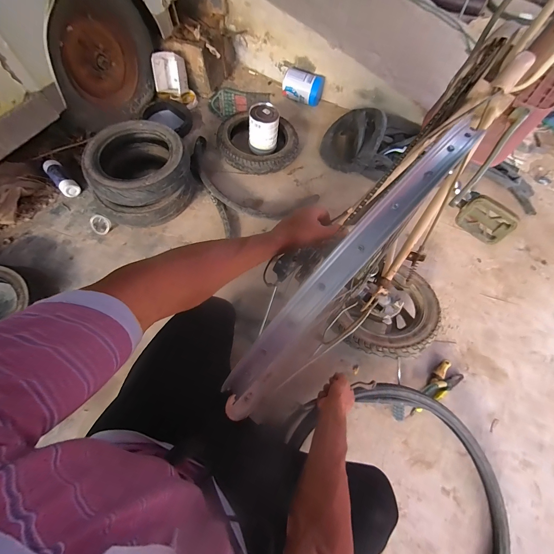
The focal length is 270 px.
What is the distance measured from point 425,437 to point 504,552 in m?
0.27

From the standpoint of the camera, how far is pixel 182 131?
126.8 centimetres

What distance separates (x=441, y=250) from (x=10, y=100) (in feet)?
5.07

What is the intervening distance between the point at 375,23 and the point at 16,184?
2005mm

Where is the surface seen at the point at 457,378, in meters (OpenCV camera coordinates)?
(0.579, 0.326, 0.869)

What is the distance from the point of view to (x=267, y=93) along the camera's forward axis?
1.49m

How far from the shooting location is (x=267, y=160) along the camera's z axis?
1162 mm

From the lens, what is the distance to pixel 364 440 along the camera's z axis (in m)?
0.80

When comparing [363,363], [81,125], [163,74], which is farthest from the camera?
[163,74]

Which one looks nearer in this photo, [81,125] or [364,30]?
[81,125]

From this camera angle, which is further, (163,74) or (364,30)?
(364,30)

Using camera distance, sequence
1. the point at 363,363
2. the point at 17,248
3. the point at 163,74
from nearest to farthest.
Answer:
the point at 363,363
the point at 17,248
the point at 163,74

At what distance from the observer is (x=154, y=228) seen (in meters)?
1.06

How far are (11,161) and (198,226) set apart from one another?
0.76 m

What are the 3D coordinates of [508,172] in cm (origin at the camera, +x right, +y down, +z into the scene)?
(107.6, -48.7, 126.1)

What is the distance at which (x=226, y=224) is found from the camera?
1.07 m

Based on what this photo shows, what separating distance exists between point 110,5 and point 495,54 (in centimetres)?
130.4

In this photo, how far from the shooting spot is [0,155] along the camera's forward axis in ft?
2.82

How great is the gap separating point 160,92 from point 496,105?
1.44 metres

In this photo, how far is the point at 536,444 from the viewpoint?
0.81m

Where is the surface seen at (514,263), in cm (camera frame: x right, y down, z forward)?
(96.2, -5.4, 109.8)

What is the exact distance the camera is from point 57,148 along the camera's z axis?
116.8cm

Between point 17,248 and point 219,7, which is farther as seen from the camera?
point 219,7
